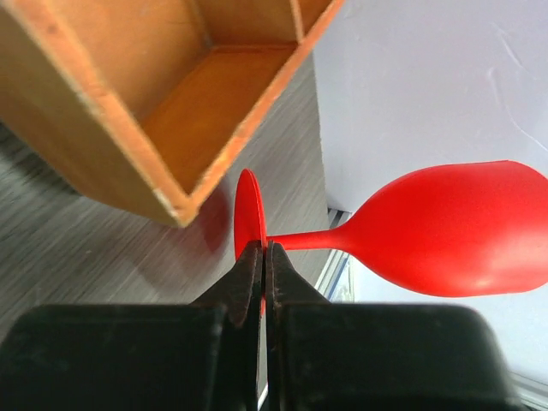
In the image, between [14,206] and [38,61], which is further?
[14,206]

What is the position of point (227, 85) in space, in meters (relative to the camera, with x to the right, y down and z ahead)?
(-0.016, -0.046, 0.125)

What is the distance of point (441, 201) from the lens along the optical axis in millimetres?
150

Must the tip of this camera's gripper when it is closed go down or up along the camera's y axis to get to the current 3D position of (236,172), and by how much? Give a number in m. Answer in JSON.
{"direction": "up", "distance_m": 0.039}

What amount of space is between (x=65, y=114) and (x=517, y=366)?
2.132 ft

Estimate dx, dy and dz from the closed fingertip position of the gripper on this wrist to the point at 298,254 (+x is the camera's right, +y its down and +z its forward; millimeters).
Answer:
(30, 25, 170)

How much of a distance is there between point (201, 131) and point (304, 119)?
0.17 metres

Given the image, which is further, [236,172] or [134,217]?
[236,172]

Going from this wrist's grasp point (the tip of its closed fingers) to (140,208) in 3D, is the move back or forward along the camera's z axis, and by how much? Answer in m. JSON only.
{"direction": "back", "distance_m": 0.054}

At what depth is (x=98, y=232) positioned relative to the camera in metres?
0.13

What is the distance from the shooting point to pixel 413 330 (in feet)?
0.11

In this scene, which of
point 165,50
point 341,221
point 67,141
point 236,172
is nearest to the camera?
point 67,141

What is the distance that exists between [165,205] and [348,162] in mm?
337

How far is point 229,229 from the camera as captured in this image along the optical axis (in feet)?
0.67

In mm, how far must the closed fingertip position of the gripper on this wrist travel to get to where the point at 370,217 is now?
55

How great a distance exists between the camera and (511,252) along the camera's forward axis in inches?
5.60

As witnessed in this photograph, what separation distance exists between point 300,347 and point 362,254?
138 mm

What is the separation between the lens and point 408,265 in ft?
0.50

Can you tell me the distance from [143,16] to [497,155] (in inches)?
12.71

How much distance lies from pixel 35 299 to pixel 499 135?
0.35 metres

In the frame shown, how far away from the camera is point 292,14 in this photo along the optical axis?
12.1 centimetres

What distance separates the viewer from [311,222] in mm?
330

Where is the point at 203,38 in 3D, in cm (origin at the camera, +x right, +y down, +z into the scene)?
(-2.8, -7.2, 14.1)

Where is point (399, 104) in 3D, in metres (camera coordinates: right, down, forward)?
(0.124, -0.100, 0.319)

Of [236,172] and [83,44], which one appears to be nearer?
[83,44]

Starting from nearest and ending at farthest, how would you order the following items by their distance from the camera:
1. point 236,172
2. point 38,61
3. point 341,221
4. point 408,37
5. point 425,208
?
1. point 38,61
2. point 425,208
3. point 236,172
4. point 408,37
5. point 341,221

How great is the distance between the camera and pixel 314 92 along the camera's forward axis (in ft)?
0.89
